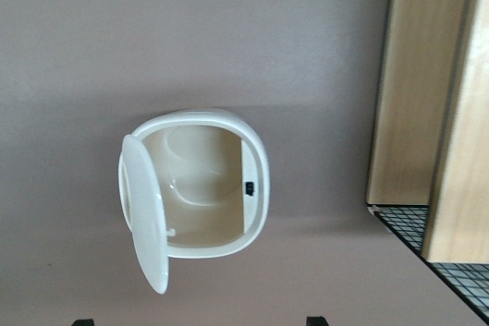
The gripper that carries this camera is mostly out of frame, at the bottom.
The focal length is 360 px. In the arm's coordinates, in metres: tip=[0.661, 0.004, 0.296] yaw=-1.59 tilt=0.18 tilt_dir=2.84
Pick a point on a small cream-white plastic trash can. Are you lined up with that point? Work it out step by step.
Small cream-white plastic trash can: pixel (205, 187)
Where the gripper would land: (231, 165)
Error right in the image ≈ -0.031 m
Error up in the image ≈ -0.030 m
Image right, in the arm's axes = (cos(yaw), sin(yaw)) = (cos(-1.59), sin(-1.59)) = (-0.019, -1.000)
Image up, in the arm's axes = (-sin(yaw), cos(yaw)) = (1.000, -0.019)
Move = error right × image right + error up × image up = -0.031 × (-0.019, -1.000) + (-0.030) × (1.000, -0.019) = (-0.029, 0.032) m
Goal = tip + move = (0.661, 0.004) + (-0.029, 0.032) = (0.632, 0.036) m
Length of the move = √((-0.029)² + 0.032²) = 0.043 m
Lined up (within 0.02 m)? 0.043 ≥ 0.02, so no
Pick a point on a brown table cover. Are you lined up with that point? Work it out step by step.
Brown table cover: pixel (30, 80)
Where the gripper would land: (231, 165)
Error right in the image ≈ -0.236 m
Error up in the image ≈ 0.103 m
Image right, in the arm's axes = (cos(yaw), sin(yaw)) = (cos(-1.59), sin(-1.59)) = (-0.019, -1.000)
Image up, in the arm's axes = (-sin(yaw), cos(yaw)) = (1.000, -0.019)
Move = error right × image right + error up × image up = -0.236 × (-0.019, -1.000) + 0.103 × (1.000, -0.019) = (0.107, 0.234) m
Goal = tip + move = (0.661, 0.004) + (0.107, 0.234) = (0.768, 0.238) m
Length of the move = √(0.107² + 0.234²) = 0.257 m
Lined up (within 0.02 m)? 0.257 ≥ 0.02, so no
